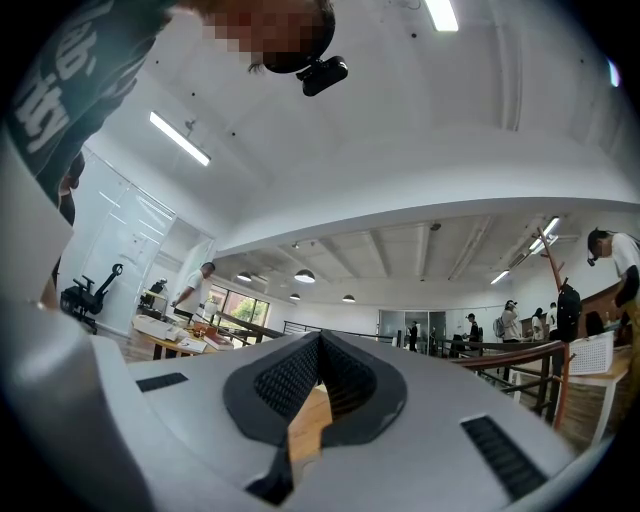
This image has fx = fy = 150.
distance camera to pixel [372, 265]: 5.50m
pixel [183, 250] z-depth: 3.06m
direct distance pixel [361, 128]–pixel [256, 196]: 2.41m
